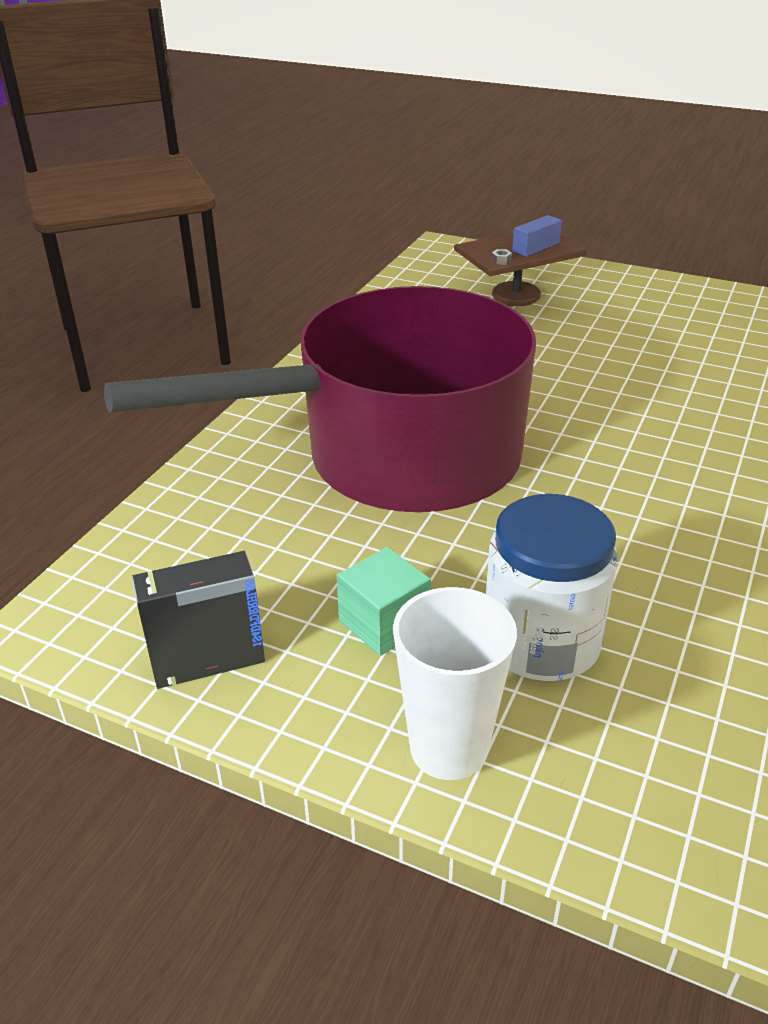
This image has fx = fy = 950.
Operator: Range to the jar at [553, 582]?
a: 0.350 m
b: 0.598 m
Robot: b
Operator: What is the distance between the camera and the pot at [387, 428]?
a: 0.397 m
b: 0.755 m
Robot: b
Operator: Which has the larger distance to the camera, the nut at [501, 257] or the spot at pixel [218, 144]?
a: the spot at pixel [218, 144]
b: the nut at [501, 257]
Robot: a
